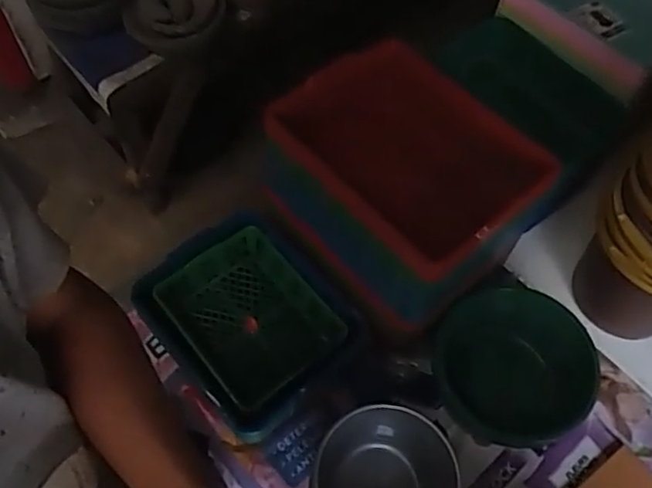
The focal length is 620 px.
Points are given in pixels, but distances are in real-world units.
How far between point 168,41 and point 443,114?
2.223ft

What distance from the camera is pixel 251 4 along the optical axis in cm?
138.3

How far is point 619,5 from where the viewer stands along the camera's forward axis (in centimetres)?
116.0

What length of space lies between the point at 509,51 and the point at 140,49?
776 millimetres

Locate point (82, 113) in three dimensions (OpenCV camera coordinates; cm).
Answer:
(-61.1, -32.8, 155.6)

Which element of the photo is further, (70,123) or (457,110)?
(70,123)

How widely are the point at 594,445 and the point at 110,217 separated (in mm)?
1292

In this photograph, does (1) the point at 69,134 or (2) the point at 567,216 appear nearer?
(2) the point at 567,216

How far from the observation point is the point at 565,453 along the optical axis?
42.20 inches

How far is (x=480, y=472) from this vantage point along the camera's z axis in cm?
105.5

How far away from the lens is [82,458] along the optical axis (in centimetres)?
43.2

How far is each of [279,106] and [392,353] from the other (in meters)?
0.464

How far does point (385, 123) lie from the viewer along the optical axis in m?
0.986

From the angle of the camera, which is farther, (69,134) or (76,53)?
(69,134)

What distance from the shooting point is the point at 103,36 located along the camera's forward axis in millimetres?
1350

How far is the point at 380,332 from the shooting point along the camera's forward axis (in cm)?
106.5

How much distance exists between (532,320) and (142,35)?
992 millimetres

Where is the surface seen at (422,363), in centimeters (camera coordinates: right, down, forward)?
(17.2, 21.3, 110.8)

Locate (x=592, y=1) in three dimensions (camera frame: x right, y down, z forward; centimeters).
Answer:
(50.4, -45.7, 117.2)

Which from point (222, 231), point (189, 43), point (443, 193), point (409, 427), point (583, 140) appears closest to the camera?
point (409, 427)

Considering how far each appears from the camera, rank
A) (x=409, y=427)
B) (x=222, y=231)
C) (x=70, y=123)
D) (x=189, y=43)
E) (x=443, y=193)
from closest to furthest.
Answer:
(x=409, y=427) → (x=443, y=193) → (x=222, y=231) → (x=189, y=43) → (x=70, y=123)

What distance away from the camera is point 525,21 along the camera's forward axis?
1151mm

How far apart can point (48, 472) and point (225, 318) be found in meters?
0.692
